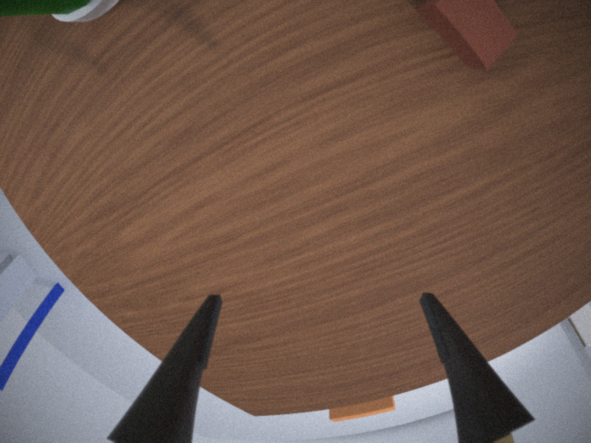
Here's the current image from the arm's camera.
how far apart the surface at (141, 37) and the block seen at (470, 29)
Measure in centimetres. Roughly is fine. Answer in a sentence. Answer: The 3D distance between the surface at (141, 37) and the block seen at (470, 29) comes to 21 centimetres.
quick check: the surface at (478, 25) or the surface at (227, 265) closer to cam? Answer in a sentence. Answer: Between the surface at (478, 25) and the surface at (227, 265), the one more in the foreground is the surface at (478, 25).
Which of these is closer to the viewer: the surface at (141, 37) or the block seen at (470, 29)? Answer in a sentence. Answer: Looking at the surface at (141, 37) and the block seen at (470, 29), the camera sits closer to the block seen at (470, 29).
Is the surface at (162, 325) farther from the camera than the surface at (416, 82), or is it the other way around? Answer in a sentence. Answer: Comparing the surface at (162, 325) with the surface at (416, 82), the object at greater depth is the surface at (162, 325).
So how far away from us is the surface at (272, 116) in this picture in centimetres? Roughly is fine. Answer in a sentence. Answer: The estimated depth of the surface at (272, 116) from the camera is 17 centimetres.
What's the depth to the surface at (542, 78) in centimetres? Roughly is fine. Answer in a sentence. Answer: In this image, the depth of the surface at (542, 78) is roughly 13 centimetres.
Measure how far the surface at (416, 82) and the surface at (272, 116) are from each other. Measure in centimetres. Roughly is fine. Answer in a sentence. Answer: The estimated distance from the surface at (272, 116) to the surface at (416, 82) is 10 centimetres.
